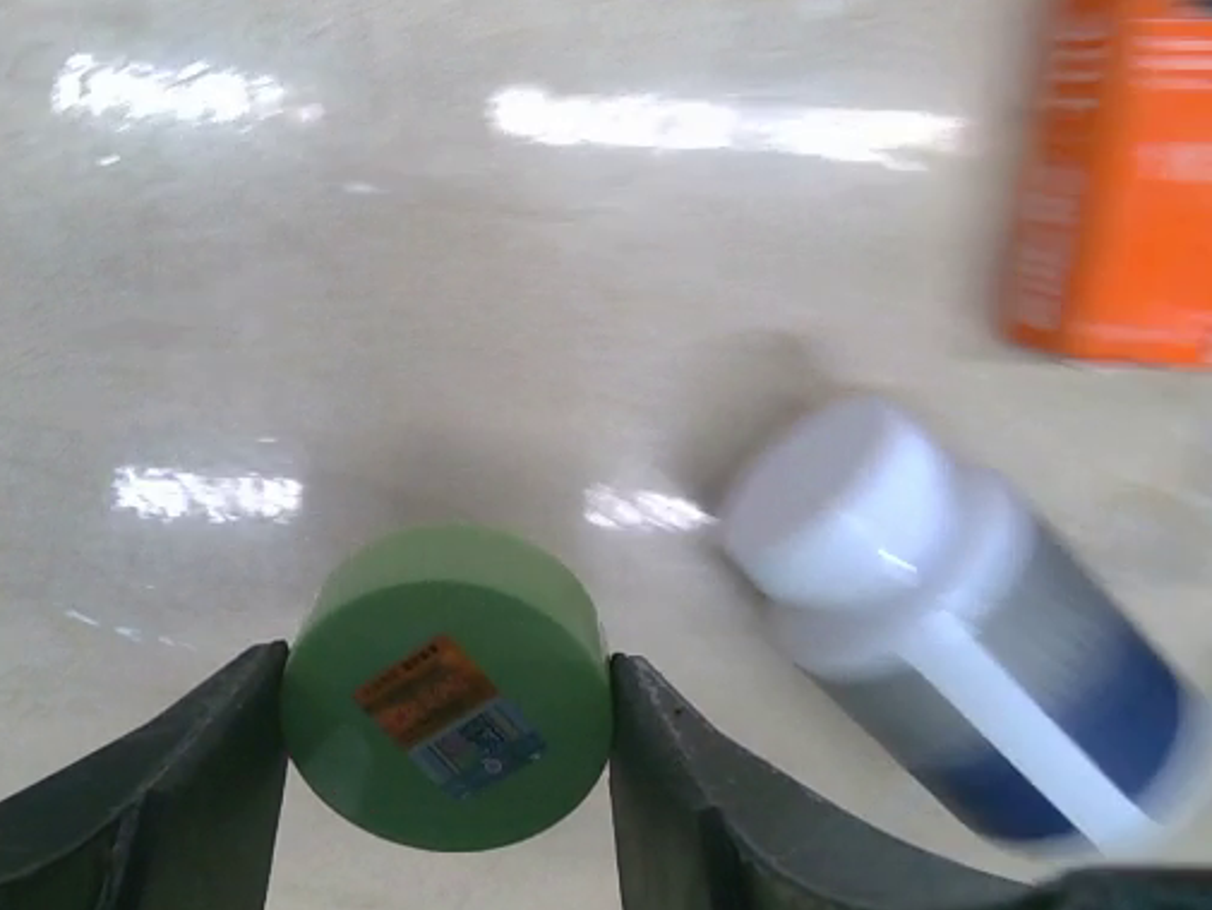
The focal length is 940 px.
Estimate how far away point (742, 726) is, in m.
0.212
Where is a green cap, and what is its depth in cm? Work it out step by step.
Position in the image: (445, 687)
Opposite edges: (284, 689), (608, 689)
Size in the image = 608 - 284 = 324 px
Real size: about 4.6 cm
Distance = focal length * real size / size in the image = 940 * 4.6 / 324 = 13.3 cm
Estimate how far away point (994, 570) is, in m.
0.150
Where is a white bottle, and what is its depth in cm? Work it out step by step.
Position in the image: (913, 579)
Opposite edges: (774, 445), (1157, 829)
Size in the image = sqrt((1157 - 774)^2 + (829 - 445)^2) = 542 px
Real size: about 9.5 cm
Distance = focal length * real size / size in the image = 940 * 9.5 / 542 = 16.5 cm
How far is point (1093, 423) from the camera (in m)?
0.193
